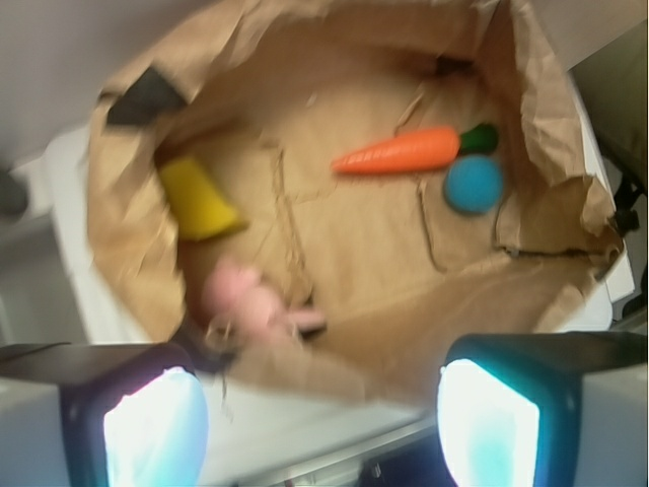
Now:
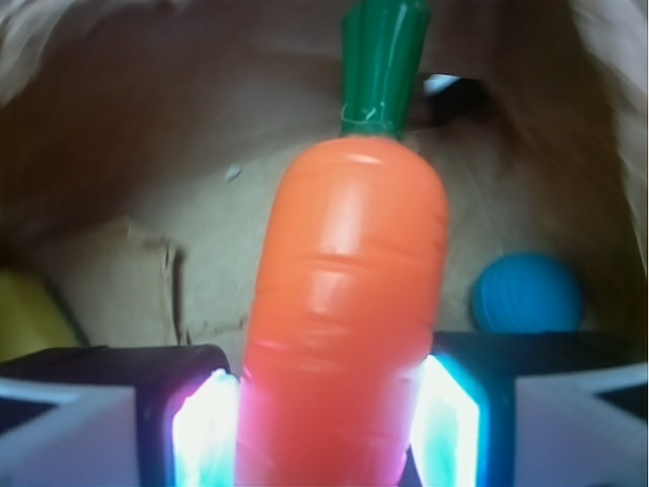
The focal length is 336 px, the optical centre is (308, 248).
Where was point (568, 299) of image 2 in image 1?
[501, 184]
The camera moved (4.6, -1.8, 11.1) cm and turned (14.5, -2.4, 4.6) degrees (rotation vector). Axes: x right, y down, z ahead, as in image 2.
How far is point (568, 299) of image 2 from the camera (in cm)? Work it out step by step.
In image 1: (501, 184)
Lens distortion: too large to triangulate
Depth by eye ≈ 12.5 cm
